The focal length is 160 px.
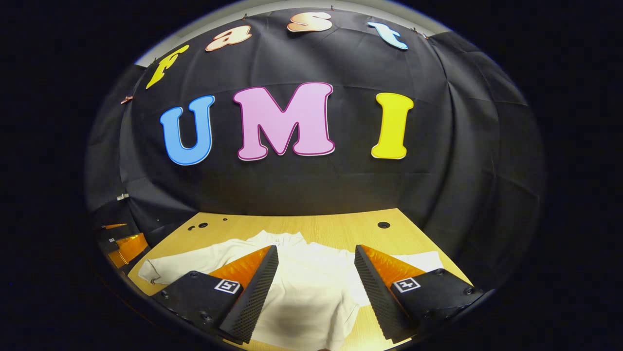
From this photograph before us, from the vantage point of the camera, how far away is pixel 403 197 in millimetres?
685

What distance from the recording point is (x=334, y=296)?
27.5cm

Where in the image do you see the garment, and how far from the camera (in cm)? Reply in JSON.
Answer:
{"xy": [306, 297], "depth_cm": 26.8}

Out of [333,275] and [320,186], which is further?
[320,186]

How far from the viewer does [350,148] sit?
0.566 metres

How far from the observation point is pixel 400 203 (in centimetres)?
70.2

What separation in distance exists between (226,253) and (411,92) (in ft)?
3.259

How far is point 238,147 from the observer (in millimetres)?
518

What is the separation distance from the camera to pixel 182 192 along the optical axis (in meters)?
0.592

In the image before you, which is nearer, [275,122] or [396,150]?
[275,122]

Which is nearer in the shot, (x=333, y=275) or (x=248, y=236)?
(x=333, y=275)

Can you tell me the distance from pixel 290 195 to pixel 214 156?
1.203 ft

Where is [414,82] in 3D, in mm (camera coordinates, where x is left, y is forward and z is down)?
(-438, 432, -474)

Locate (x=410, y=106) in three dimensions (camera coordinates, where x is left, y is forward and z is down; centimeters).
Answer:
(-40.8, 48.7, -34.6)

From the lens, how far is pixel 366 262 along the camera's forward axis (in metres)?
0.105

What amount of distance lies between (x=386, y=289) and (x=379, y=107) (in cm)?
61.6

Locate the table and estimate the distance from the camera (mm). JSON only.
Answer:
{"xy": [340, 229], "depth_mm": 587}

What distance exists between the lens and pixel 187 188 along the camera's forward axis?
23.19 inches

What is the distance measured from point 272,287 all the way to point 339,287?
171 millimetres
